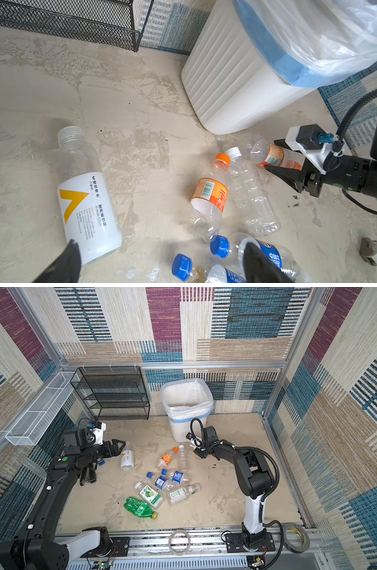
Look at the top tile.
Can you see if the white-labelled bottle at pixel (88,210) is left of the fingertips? Yes
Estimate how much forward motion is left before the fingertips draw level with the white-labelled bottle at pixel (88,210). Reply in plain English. Roughly 12.1 cm ahead of the tips.
